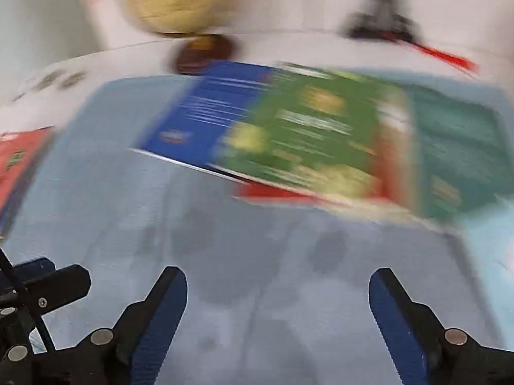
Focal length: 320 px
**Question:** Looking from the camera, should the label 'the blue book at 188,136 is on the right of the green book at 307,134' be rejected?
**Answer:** Yes.

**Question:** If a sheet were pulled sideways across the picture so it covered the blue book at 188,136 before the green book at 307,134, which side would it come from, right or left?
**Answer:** Left.

